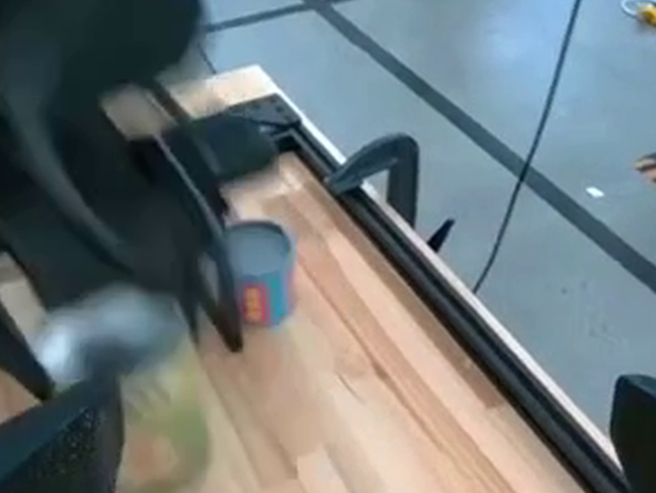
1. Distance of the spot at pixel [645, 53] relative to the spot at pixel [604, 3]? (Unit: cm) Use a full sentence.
The actual distance between the spot at pixel [604, 3] and the spot at pixel [645, 53] is close to 43 cm.
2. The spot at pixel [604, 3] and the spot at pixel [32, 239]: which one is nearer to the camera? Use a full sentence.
Comparing the spot at pixel [604, 3] and the spot at pixel [32, 239], the smaller distance from the camera belongs to the spot at pixel [32, 239].
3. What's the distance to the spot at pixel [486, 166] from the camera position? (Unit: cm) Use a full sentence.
The scene depth at the spot at pixel [486, 166] is 224 cm.
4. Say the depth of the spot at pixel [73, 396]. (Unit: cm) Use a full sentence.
The distance from the camera to the spot at pixel [73, 396] is 9 cm.
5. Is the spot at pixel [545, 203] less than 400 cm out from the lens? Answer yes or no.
yes
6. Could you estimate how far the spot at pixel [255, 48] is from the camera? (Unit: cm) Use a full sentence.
The camera sees the spot at pixel [255, 48] at a depth of 279 cm.
